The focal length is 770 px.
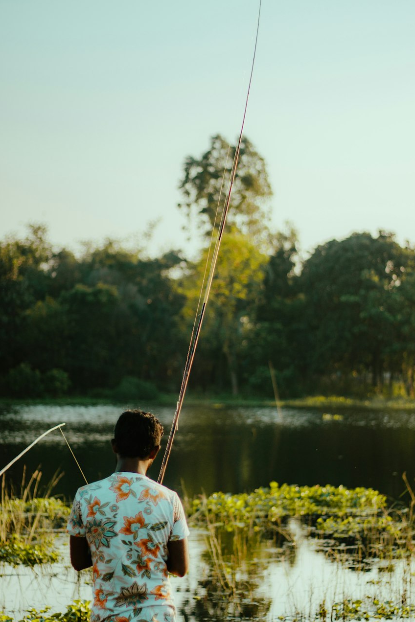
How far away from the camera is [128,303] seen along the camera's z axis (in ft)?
154

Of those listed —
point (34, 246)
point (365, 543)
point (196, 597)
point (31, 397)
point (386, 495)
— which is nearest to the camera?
point (196, 597)

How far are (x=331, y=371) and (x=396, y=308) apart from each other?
5.33 m

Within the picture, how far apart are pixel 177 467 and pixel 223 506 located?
619 cm

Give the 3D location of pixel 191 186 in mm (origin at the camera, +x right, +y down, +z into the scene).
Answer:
(-1034, -8123, 50162)

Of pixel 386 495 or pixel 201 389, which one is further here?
pixel 201 389

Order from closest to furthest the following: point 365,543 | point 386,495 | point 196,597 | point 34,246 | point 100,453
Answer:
point 196,597 → point 365,543 → point 386,495 → point 100,453 → point 34,246

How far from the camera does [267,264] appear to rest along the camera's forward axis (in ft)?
150

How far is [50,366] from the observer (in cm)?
4394

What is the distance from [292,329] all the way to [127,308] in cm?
1010

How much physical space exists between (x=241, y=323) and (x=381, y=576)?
3873 centimetres

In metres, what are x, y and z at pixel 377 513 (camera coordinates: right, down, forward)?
(2.34, 2.79, 10.51)

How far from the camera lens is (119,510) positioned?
8.38ft

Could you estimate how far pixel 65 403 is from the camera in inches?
1503

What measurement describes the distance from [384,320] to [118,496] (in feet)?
127

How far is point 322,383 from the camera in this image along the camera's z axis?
4323cm

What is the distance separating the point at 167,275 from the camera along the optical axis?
51.1 metres

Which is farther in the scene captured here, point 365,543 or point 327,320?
point 327,320

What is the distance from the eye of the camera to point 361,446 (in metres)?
19.9

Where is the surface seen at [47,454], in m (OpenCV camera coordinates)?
(-3.82, 3.41, 18.22)

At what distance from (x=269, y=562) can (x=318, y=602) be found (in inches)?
68.2

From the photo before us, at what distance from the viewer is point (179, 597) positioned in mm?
6711
